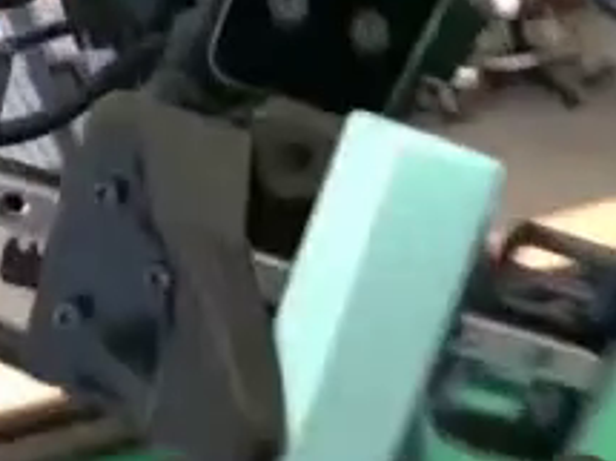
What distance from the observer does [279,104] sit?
212 millimetres

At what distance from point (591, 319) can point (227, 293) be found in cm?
10.7

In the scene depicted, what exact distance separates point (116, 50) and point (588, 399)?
151mm

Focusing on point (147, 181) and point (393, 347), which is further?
point (147, 181)

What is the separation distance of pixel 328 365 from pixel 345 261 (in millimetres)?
14

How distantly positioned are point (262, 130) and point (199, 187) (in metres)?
0.04

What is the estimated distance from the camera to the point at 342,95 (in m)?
0.22

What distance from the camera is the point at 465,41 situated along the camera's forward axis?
0.21 metres

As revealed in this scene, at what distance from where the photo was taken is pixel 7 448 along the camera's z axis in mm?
612

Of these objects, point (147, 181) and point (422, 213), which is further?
point (147, 181)

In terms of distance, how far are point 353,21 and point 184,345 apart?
90 mm

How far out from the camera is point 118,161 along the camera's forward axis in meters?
0.17

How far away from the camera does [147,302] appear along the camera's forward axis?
0.17 meters

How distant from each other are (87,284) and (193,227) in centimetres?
3.1

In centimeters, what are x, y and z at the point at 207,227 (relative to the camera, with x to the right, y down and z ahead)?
(-1.7, 0.0, 15.8)

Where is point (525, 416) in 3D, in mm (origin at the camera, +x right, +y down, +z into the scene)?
(52, 45, 222)

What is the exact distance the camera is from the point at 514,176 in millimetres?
2920

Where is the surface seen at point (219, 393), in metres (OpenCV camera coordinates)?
(-0.013, 0.024, 0.136)

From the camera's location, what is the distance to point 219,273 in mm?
150

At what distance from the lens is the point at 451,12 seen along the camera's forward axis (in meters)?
0.21
